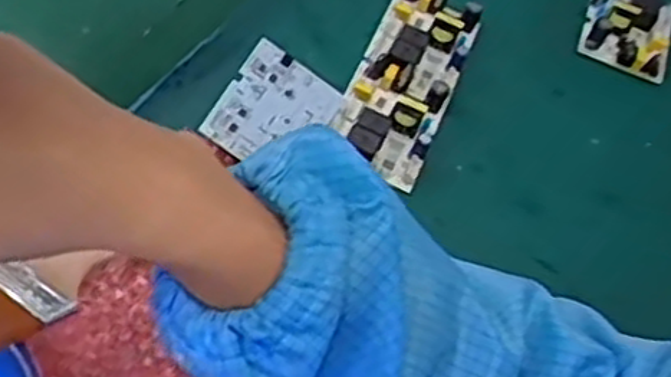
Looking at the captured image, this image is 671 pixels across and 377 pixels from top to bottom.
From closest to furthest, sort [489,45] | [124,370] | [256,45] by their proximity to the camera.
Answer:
1. [124,370]
2. [256,45]
3. [489,45]

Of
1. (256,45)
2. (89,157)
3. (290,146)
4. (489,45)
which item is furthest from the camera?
(489,45)

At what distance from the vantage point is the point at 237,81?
0.540 metres

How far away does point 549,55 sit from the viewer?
2.150 feet

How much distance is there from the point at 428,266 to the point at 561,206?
0.848 ft

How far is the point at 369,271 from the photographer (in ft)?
1.092

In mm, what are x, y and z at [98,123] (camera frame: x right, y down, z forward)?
(-75, -21, 290)

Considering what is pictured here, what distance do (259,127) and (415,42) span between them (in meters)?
0.135

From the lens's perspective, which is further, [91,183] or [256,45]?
[256,45]

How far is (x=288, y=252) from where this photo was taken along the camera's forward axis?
1.045ft

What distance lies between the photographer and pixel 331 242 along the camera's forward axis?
0.322m

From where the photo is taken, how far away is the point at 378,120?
563 mm

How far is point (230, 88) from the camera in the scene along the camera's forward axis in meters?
0.538

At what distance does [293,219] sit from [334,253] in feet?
0.061

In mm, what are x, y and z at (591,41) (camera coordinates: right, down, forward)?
(182, -105, 663)

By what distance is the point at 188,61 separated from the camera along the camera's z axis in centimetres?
56.0

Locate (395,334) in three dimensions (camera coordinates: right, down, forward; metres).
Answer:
(0.022, 0.053, 0.336)

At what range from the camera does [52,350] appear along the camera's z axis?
1.409 ft

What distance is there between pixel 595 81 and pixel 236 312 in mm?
421

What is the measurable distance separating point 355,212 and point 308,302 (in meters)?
0.040

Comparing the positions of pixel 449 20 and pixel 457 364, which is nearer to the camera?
pixel 457 364

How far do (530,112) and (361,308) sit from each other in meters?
0.325

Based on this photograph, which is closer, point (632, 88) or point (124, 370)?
point (124, 370)
